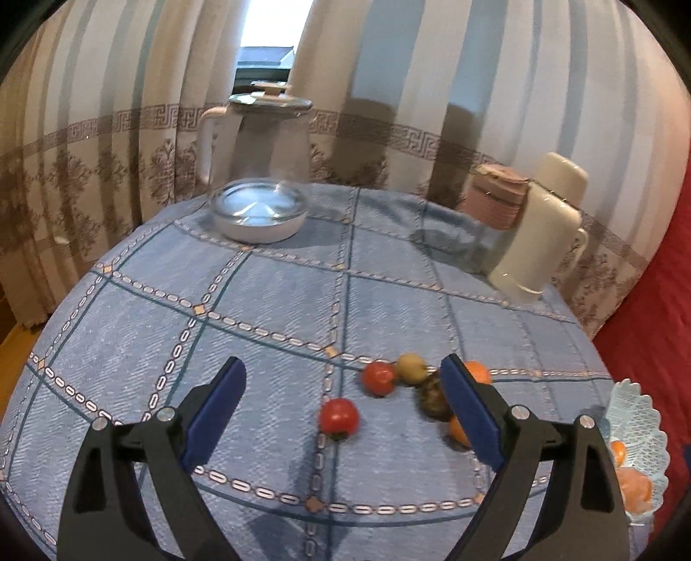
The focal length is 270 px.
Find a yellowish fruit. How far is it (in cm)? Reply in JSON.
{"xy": [412, 367], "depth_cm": 21.0}
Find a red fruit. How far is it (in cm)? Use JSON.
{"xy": [339, 415], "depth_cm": 16.1}
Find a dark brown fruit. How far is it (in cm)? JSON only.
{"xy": [432, 398], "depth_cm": 19.1}
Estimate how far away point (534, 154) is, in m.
0.42
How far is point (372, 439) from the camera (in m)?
0.17
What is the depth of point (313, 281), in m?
0.30
